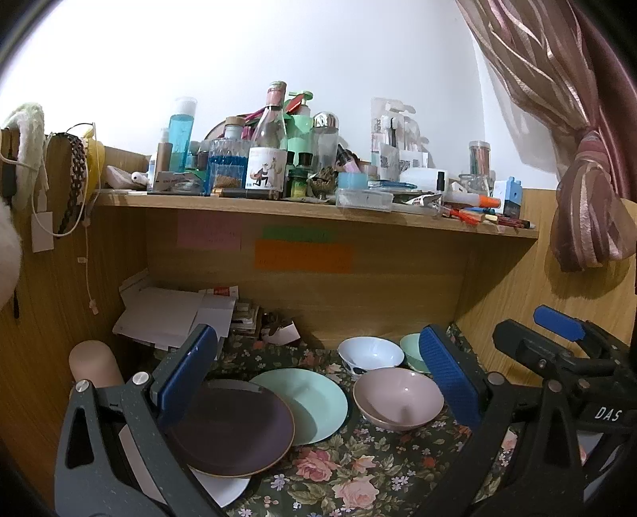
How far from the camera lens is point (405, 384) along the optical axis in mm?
394

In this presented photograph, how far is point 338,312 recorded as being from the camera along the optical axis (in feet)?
1.77

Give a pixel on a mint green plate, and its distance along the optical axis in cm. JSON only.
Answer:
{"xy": [311, 398], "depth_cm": 38.7}

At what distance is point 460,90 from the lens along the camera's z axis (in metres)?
0.46

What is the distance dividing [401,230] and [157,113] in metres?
0.62

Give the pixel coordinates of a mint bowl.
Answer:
(412, 350)

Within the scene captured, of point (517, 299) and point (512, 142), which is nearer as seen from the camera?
point (517, 299)

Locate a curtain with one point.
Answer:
(589,206)

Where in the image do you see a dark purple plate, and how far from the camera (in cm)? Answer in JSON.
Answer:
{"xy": [231, 430], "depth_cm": 28.7}

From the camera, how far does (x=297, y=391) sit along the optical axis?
401 mm

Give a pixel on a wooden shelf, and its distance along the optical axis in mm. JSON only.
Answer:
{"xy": [311, 208], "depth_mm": 268}

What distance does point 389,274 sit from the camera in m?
0.53

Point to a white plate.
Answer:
(223, 487)

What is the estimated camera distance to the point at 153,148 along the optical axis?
413 mm

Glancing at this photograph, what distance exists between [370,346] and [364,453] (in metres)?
0.29

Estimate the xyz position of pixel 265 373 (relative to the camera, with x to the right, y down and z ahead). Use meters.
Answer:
(-0.100, 0.223, 0.418)

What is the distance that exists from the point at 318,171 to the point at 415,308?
409 mm

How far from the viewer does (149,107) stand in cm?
38.8

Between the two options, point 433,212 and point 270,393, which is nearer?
point 433,212

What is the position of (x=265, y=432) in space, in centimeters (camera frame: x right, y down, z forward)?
(-7.6, 25.2, 27.8)

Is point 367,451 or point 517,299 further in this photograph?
point 517,299

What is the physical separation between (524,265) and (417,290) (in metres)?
0.27

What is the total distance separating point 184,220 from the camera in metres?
0.45
